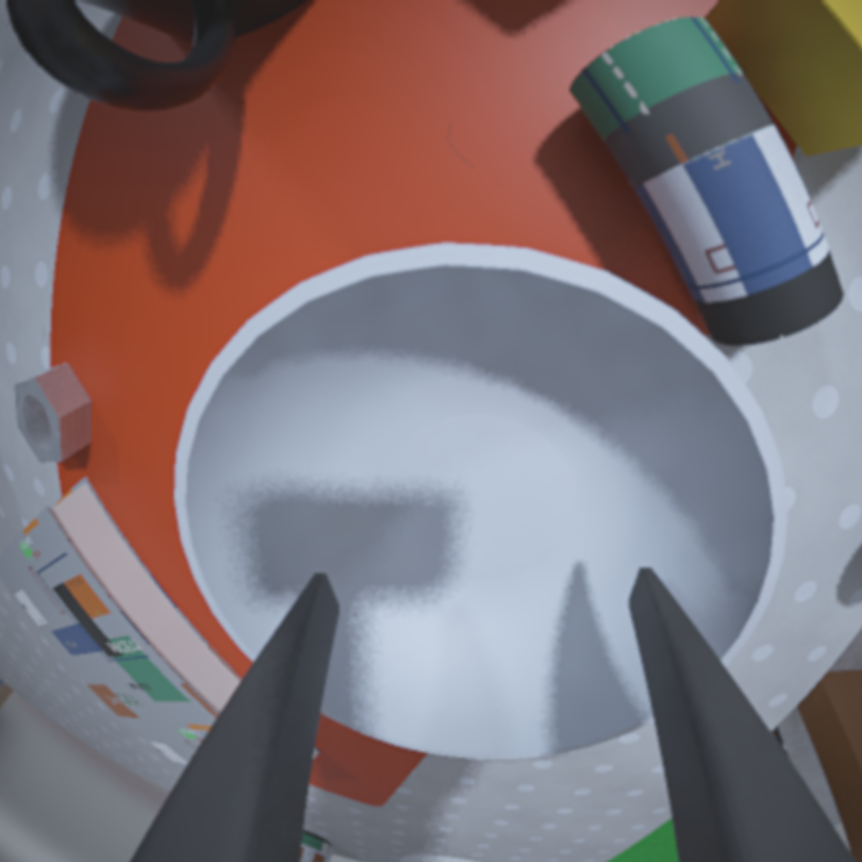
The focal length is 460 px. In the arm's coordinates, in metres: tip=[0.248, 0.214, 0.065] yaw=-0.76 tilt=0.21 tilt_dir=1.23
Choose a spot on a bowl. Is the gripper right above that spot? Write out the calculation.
Bowl: pixel (478, 492)
Going straight down, the gripper lands at: (491, 515)
Offset right in the image ~ -0.003 m
Offset up in the image ~ 0.007 m
Image right, in the arm's axes = (cos(yaw), sin(yaw)) = (cos(-0.76), sin(-0.76)) = (0.725, -0.689)
Image up, in the arm's axes = (-sin(yaw), cos(yaw)) = (0.689, 0.725)
Move = offset right * image right + offset up * image up = -0.003 * (0.725, -0.689) + 0.007 * (0.689, 0.725) = (0.003, 0.007) m
New position = tip + move = (0.248, 0.214) + (0.003, 0.007) = (0.251, 0.221) m
Distance to move = sqrt(0.003**2 + 0.007**2) = 0.008 m
Lined up (within 0.02 m)? 0.008 < 0.02, so yes
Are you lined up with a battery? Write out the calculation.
Battery: pixel (713, 181)
Going straight down, the gripper lands at: (491, 515)
Offset right in the image ~ 0.040 m
Offset up in the image ~ 0.082 m
Image right, in the arm's axes = (cos(yaw), sin(yaw)) = (cos(-0.76), sin(-0.76)) = (0.725, -0.689)
Image up, in the arm's axes = (-sin(yaw), cos(yaw)) = (0.689, 0.725)
Move = offset right * image right + offset up * image up = 0.040 * (0.725, -0.689) + 0.082 * (0.689, 0.725) = (0.085, 0.032) m
New position = tip + move = (0.248, 0.214) + (0.085, 0.032) = (0.333, 0.246) m
Distance to move = sqrt(0.085**2 + 0.032**2) = 0.091 m
Lined up (within 0.02 m)? 0.091 >= 0.02, so no
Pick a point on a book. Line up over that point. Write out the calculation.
Book: pixel (117, 624)
Going straight down, the gripper lands at: (491, 515)
Offset right in the image ~ -0.155 m
Offset up in the image ~ -0.052 m
Image right, in the arm's axes = (cos(yaw), sin(yaw)) = (cos(-0.76), sin(-0.76)) = (0.725, -0.689)
Image up, in the arm's axes = (-sin(yaw), cos(yaw)) = (0.689, 0.725)
Move = offset right * image right + offset up * image up = -0.155 * (0.725, -0.689) + (-0.052) * (0.689, 0.725) = (-0.148, 0.069) m
New position = tip + move = (0.248, 0.214) + (-0.148, 0.069) = (0.100, 0.283) m
Distance to move = sqrt((-0.148)**2 + 0.069**2) = 0.163 m
Lined up before moving (within 0.02 m)? 0.163 >= 0.02, so no
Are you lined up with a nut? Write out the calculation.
Nut: pixel (61, 408)
Going straight down, the gripper lands at: (491, 515)
Offset right in the image ~ -0.145 m
Offset up in the image ~ 0.038 m
Image right, in the arm's axes = (cos(yaw), sin(yaw)) = (cos(-0.76), sin(-0.76)) = (0.725, -0.689)
Image up, in the arm's axes = (-sin(yaw), cos(yaw)) = (0.689, 0.725)
Move = offset right * image right + offset up * image up = -0.145 * (0.725, -0.689) + 0.038 * (0.689, 0.725) = (-0.079, 0.127) m
New position = tip + move = (0.248, 0.214) + (-0.079, 0.127) = (0.169, 0.341) m
Distance to move = sqrt((-0.079)**2 + 0.127**2) = 0.150 m
Lined up (within 0.02 m)? 0.150 >= 0.02, so no
